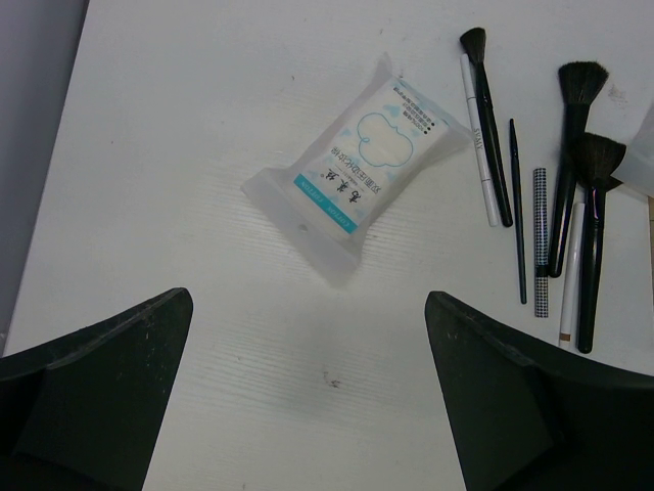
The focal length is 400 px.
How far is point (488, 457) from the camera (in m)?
0.094
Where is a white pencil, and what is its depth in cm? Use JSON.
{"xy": [481, 152], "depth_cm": 34.5}
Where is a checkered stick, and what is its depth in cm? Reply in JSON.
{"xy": [540, 240], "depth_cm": 34.0}
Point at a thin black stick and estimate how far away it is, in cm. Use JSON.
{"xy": [516, 205], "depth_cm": 34.4}
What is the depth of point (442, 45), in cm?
35.1
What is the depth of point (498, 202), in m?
0.344
